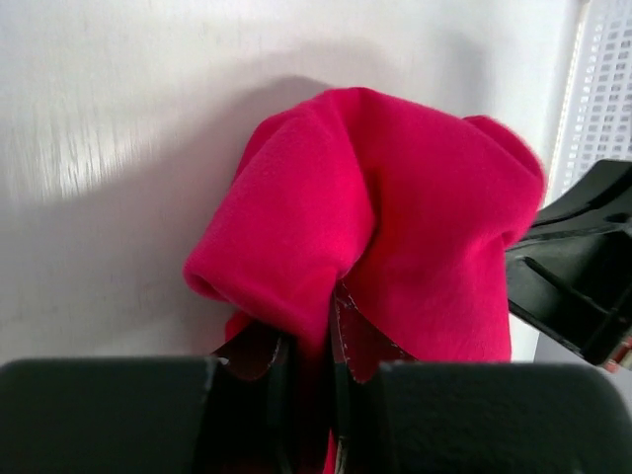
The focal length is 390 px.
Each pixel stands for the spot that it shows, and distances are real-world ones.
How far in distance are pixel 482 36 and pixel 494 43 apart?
0.075 feet

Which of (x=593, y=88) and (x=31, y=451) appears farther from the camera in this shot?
(x=593, y=88)

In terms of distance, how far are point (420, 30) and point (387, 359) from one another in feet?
0.645

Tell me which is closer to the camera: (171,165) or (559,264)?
(171,165)

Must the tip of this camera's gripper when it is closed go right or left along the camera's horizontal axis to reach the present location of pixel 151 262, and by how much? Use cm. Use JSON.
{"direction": "left", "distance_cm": 4.8}

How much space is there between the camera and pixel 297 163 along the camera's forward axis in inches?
4.56

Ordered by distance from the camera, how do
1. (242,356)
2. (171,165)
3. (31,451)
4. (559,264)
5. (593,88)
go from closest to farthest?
(31,451) < (242,356) < (171,165) < (559,264) < (593,88)

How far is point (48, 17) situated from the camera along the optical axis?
95 millimetres

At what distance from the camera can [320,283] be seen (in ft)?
0.353

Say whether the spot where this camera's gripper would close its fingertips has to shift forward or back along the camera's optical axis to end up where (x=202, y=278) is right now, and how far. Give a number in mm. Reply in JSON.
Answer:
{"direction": "back", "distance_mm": 45}

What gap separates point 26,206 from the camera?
10.1 cm

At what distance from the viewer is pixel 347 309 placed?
0.108 metres

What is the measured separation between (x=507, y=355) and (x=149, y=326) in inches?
5.21

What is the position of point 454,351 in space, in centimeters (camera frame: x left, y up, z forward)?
(-5.4, -3.7, 13.7)

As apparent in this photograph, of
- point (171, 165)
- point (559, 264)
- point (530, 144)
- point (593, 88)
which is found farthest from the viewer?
point (593, 88)

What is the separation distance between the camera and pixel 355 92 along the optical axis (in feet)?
0.474

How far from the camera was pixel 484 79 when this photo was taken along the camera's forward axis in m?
0.279

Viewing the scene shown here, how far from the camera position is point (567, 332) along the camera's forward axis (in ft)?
0.571

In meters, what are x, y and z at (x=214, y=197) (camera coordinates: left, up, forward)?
(0.031, 0.018, 0.139)

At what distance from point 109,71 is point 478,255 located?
13.3cm

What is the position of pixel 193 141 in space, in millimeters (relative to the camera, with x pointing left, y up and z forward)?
(36, 35, 129)

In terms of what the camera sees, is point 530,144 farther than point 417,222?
Yes

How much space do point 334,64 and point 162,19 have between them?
77 millimetres

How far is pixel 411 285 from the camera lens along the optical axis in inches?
5.47

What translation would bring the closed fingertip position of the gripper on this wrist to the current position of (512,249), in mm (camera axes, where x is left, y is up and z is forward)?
(-95, 16, 19)

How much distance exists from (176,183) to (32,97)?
4.3 cm

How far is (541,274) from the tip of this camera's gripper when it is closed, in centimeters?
11.0
